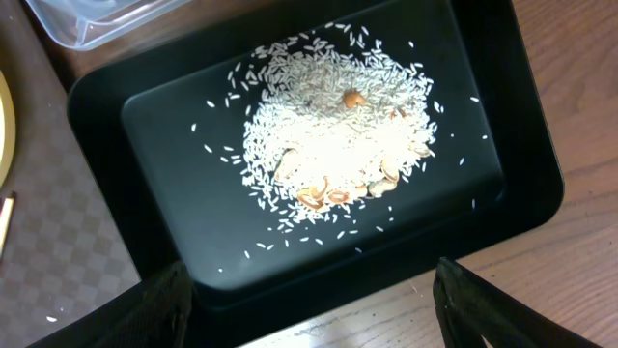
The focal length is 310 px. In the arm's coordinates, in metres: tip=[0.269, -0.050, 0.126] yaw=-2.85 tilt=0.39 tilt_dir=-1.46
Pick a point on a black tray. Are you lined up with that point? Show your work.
Black tray: at (138, 100)
Where the gripper would land: (293, 213)
Offset right in the picture: about -0.106 m
Offset up in the picture: about 0.080 m
Picture right, in the arm's axes = (cos(yaw), sin(yaw)) = (cos(-2.85), sin(-2.85)) = (-0.958, -0.287)
Picture up, in the arm's axes = (-sin(yaw), cos(yaw)) = (0.287, -0.958)
Move = offset right * picture right + offset up * picture up = -0.106 * (-0.958, -0.287) + 0.080 * (0.287, -0.958) = (0.125, -0.046) m
New position = tip + move = (0.269, -0.050) + (0.125, -0.046) = (0.394, -0.096) m
Distance to move = sqrt(0.125^2 + (-0.046)^2) = 0.133 m
Lined up (within 0.02 m)? 0.133 >= 0.02, so no
